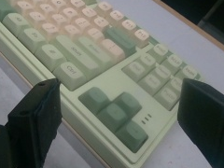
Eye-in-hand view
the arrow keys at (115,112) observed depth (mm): 147
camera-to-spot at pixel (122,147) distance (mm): 139
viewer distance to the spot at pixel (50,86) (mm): 91
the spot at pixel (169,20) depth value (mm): 393
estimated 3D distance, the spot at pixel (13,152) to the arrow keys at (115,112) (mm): 92
